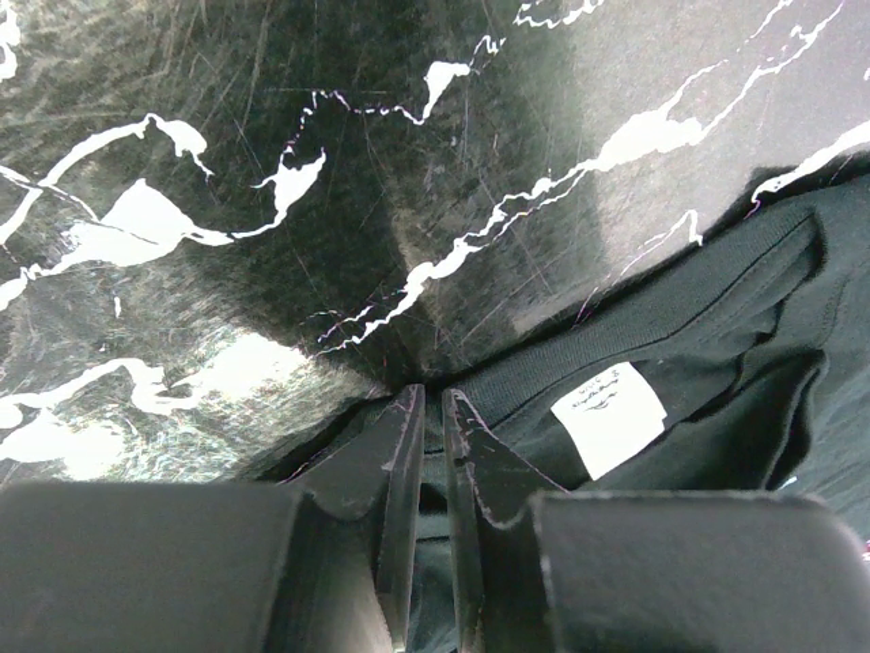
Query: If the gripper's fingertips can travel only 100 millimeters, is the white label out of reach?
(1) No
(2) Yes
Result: 1
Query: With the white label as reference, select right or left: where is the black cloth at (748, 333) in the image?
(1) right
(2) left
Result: 1
